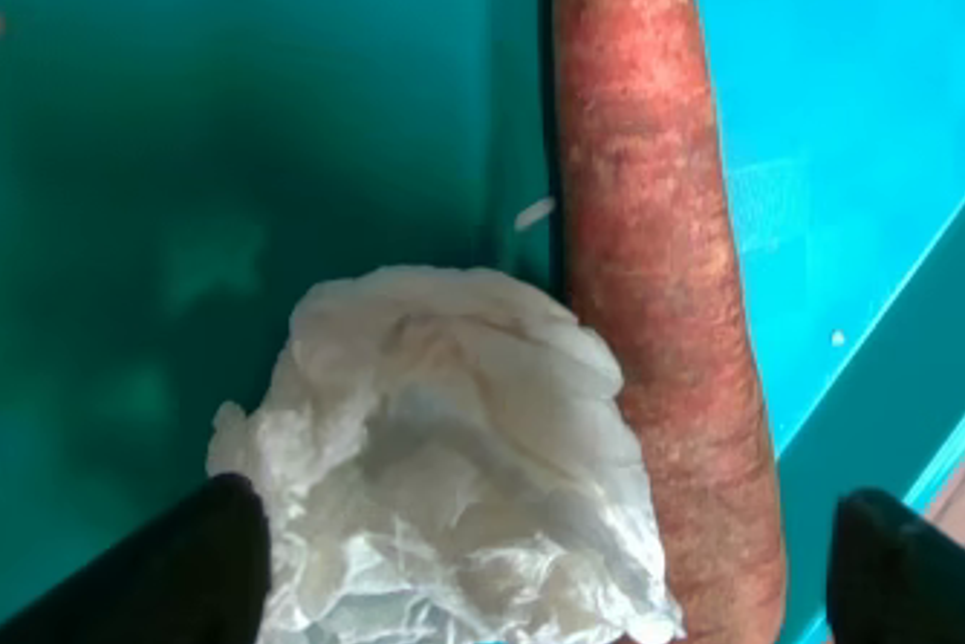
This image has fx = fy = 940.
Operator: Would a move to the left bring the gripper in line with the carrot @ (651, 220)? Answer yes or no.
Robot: No.
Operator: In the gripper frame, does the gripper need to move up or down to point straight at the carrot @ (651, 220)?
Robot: up
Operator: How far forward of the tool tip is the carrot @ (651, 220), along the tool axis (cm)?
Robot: 2.5
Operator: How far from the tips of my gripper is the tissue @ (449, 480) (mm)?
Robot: 11
